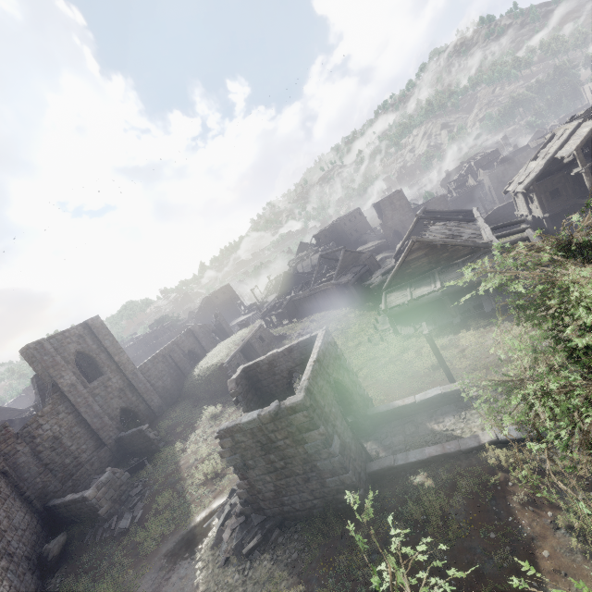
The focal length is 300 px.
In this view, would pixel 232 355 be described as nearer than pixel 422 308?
No

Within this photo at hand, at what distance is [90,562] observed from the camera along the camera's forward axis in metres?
15.0

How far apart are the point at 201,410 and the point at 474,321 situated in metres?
22.9

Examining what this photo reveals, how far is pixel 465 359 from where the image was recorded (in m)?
17.0

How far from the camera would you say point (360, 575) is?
834 centimetres

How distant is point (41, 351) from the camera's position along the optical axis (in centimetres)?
2214

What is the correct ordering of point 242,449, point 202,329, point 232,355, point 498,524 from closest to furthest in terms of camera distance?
1. point 498,524
2. point 242,449
3. point 232,355
4. point 202,329

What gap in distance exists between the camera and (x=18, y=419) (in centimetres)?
3416

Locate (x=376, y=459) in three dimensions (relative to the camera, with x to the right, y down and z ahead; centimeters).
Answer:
(348, 702, 1273)

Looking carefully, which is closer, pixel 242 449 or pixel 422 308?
pixel 242 449

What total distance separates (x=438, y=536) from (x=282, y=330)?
31.0m

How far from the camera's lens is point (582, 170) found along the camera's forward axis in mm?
23438

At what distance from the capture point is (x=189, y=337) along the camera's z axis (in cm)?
3528

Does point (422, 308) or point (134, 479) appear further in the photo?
point (422, 308)

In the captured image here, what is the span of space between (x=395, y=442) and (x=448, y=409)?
2806 millimetres

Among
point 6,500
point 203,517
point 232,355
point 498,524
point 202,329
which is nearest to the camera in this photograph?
point 498,524

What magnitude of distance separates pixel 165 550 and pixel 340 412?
35.9 feet

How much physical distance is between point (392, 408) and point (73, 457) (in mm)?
22552

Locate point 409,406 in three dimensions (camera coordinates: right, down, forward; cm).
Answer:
(534, 521, 1396)

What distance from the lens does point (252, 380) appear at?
17328mm

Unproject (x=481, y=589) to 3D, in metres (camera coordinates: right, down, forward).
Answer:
(4.29, 6.79, 6.85)

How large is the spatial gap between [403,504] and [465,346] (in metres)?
11.8

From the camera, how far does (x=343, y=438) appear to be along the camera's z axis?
11453 mm
